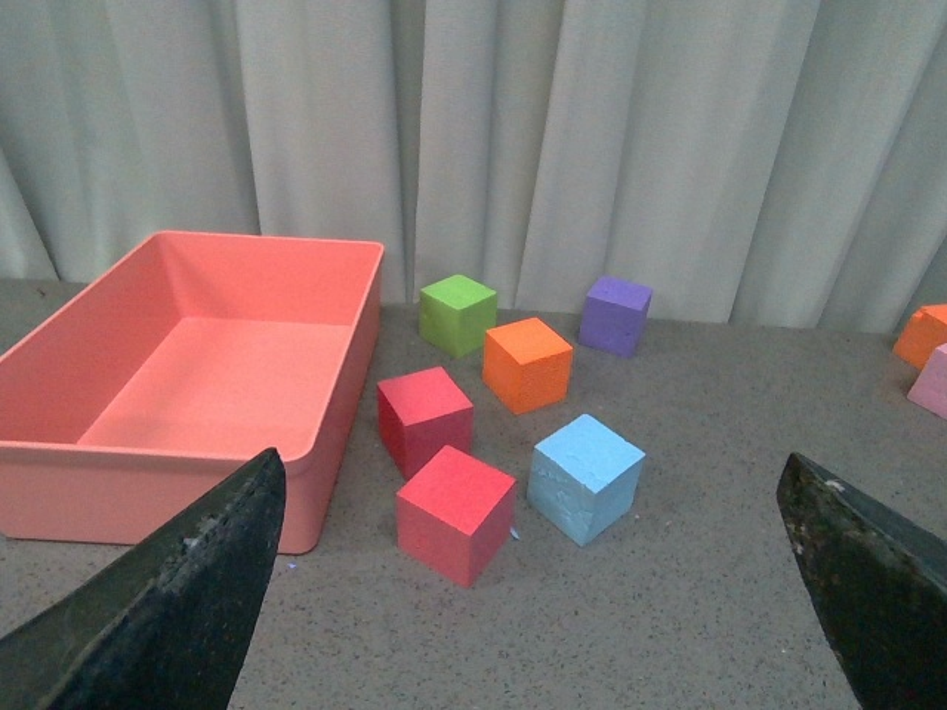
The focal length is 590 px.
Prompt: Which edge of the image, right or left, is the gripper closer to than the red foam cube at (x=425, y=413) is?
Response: right

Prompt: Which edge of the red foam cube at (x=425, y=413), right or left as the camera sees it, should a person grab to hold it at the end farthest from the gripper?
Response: left

